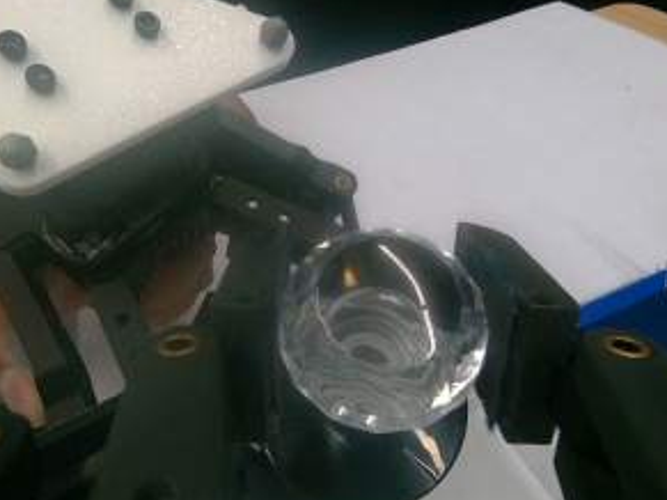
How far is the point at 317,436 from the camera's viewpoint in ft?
0.301

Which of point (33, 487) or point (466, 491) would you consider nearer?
point (33, 487)

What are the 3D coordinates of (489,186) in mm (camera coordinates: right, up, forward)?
(97, 40, 312)

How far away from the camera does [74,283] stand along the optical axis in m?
0.134

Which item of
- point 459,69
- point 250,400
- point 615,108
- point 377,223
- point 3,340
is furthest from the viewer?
point 459,69

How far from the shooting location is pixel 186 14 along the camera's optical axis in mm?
91

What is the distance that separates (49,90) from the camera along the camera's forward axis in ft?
0.259

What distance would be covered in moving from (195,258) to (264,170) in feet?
0.131

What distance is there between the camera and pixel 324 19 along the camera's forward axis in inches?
39.93

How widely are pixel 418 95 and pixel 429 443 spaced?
0.351m

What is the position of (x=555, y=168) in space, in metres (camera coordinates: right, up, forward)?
(0.142, 0.052, 0.319)

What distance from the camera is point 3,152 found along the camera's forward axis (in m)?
0.074

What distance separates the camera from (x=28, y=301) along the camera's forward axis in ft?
0.387

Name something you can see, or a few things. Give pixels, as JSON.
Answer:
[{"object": "clear faceted knob", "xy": [381, 329]}]

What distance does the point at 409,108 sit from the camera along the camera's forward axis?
1.271ft

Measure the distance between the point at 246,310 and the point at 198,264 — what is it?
9.8cm

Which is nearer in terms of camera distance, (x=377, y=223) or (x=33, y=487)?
(x=33, y=487)

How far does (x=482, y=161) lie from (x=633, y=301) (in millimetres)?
140
